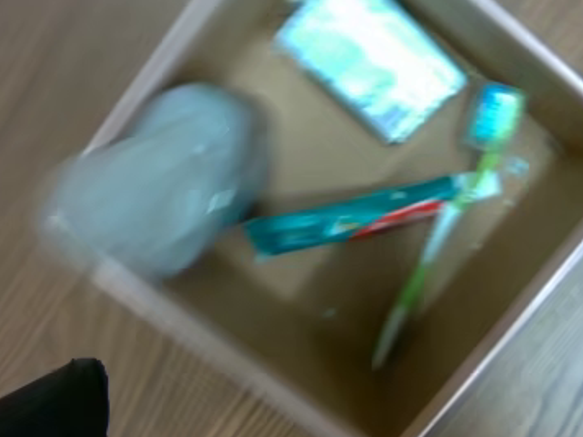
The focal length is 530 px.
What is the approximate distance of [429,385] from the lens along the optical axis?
0.253 metres

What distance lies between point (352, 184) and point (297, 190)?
3.4cm

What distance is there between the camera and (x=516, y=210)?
0.306 meters

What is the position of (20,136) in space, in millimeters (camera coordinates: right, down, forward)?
(-159, -49, 341)

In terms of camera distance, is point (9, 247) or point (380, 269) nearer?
point (380, 269)

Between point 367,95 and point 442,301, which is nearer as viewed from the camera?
point 367,95

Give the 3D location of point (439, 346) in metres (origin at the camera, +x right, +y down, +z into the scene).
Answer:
(0.078, 0.067, 0.273)

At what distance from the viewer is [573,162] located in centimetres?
27.9

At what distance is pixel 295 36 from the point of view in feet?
0.936

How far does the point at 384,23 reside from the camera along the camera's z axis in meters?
0.275

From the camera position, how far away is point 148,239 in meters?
0.208

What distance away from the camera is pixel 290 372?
0.843 feet

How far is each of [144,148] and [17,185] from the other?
0.622 ft

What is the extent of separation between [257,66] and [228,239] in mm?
105

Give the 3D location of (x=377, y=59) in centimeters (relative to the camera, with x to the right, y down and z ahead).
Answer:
(4.7, -8.5, 28.0)

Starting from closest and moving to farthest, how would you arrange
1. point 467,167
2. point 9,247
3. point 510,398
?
point 467,167 → point 510,398 → point 9,247

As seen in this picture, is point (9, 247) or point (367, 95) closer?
point (367, 95)

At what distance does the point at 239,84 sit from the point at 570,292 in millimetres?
241

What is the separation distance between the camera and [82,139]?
338mm

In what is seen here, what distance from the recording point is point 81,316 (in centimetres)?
35.8

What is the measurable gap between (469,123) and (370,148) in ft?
0.198

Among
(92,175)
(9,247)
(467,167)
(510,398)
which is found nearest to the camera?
(92,175)

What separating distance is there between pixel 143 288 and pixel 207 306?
34mm
